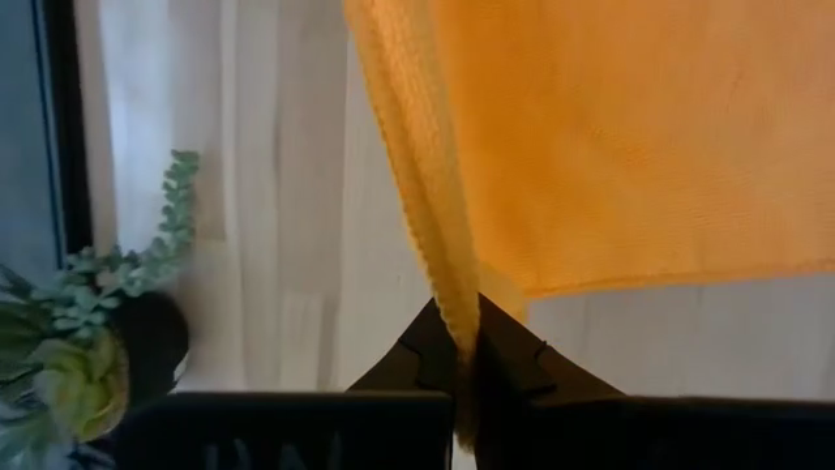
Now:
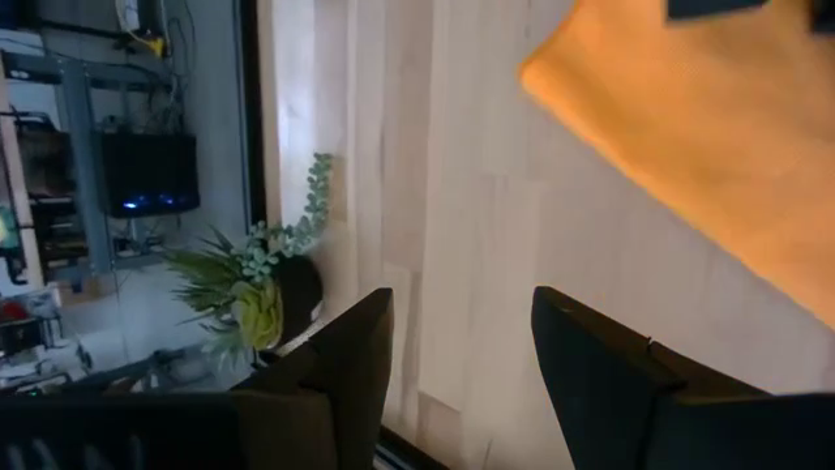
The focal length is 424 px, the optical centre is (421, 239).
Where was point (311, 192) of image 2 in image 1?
[168, 204]
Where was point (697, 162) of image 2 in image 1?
[688, 151]
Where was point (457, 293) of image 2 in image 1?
[390, 324]
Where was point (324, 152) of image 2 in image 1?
[186, 149]
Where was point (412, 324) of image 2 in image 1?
[327, 370]
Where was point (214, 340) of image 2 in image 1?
[3, 434]
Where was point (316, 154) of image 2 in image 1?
[174, 152]
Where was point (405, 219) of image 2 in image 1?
[312, 235]
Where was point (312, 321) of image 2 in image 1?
[174, 382]
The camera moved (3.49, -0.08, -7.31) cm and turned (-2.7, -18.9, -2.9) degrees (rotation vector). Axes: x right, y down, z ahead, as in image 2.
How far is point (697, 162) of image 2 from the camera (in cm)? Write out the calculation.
In image 1: (688, 151)
Lens distortion: small
Corrected for the turn = (688, 151) rotated by (2.7, 18.9, 2.9) degrees = (960, 118)
Shift in x = 960 − 697 = 263 px
Pixels from centre = 960 − 421 = 539 px
Depth = (focal length × move right − pixels from centre × move ahead) / shift = (424 × 3.49 − 539 × (-7.31)) / 263 = (1479.76 − (-3940.09)) / 263 = 5419.85 / 263 = 20.6 cm
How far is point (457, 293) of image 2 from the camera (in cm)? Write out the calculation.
In image 1: (390, 324)
Lens distortion: small
Corrected for the turn = (390, 324) rotated by (2.7, 18.9, 2.9) degrees = (528, 307)
Shift in x = 528 − 457 = 71 px
Pixels from centre = 528 − 421 = 107 px
Depth = (focal length × move right − pixels from centre × move ahead) / shift = (424 × 3.49 − 107 × (-7.31)) / 71 = (1479.76 − (-782.17)) / 71 = 2261.93 / 71 = 31.9 cm
